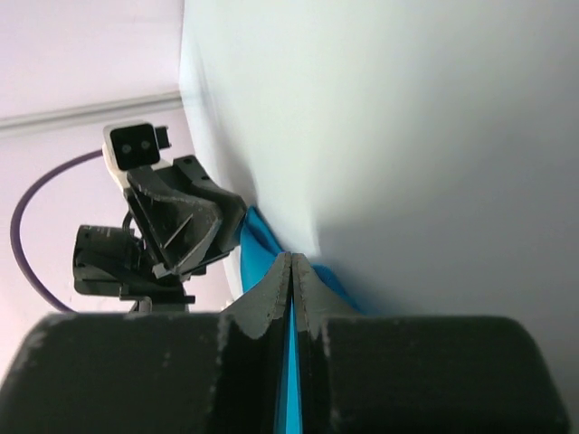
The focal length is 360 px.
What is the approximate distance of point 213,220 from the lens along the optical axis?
0.917 ft

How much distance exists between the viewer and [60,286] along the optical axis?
763 mm

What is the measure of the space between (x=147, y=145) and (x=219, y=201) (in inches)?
4.28

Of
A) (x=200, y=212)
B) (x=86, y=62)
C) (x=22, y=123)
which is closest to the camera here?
(x=200, y=212)

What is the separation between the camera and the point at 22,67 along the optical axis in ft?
1.678

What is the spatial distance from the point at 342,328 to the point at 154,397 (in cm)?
1.5

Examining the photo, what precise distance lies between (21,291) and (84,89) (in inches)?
17.59

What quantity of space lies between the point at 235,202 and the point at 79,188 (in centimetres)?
61.1

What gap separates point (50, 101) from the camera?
25.98 inches

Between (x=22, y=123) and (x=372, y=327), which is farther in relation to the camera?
(x=22, y=123)

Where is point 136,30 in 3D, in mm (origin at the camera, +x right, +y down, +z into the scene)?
(-209, -251, 464)

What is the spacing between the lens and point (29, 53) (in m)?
0.484

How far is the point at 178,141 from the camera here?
788 millimetres

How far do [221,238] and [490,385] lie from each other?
0.966 feet

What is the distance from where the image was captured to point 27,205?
0.716 m

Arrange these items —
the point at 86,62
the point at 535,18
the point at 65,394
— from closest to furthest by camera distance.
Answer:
the point at 65,394
the point at 535,18
the point at 86,62

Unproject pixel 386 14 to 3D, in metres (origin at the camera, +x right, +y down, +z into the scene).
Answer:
(0.020, -0.044, 0.075)

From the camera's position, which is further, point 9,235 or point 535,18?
point 9,235

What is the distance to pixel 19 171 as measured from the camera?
69.9 centimetres

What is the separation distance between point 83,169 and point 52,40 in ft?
1.093

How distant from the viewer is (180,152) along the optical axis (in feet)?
2.599

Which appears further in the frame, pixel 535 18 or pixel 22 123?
pixel 22 123

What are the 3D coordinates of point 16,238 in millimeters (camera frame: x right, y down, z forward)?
(-568, 39, 717)
